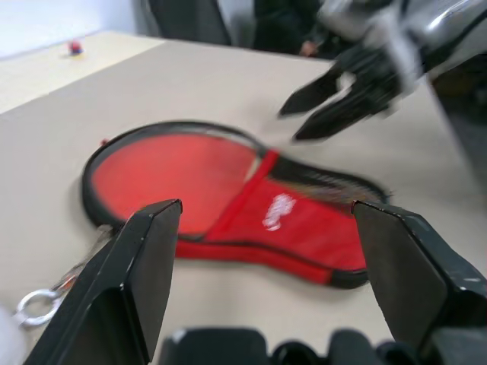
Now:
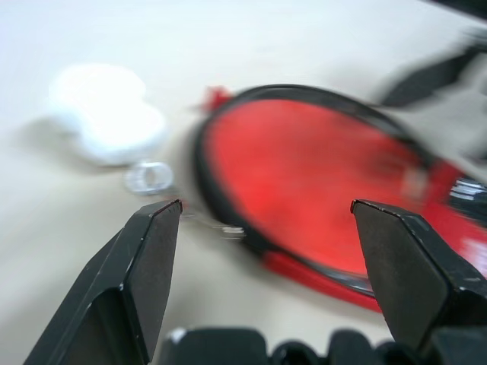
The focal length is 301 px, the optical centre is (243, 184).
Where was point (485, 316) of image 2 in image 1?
on the gripper
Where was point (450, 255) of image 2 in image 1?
on the gripper
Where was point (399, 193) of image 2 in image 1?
hidden
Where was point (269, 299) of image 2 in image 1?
out of view
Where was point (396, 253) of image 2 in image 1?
on the gripper
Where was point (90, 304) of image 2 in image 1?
on the gripper
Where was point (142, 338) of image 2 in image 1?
on the gripper
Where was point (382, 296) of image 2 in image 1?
on the gripper
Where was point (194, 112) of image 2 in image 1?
hidden
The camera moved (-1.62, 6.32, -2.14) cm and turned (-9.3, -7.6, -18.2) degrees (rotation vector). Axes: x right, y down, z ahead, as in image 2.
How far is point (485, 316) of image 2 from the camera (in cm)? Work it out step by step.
Match in image 1: it moves with the camera, so can't triangulate
Depth: about 5.8 cm
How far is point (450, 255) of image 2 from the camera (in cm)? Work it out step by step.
Match in image 1: it moves with the camera, so can't triangulate
Depth: about 6.5 cm
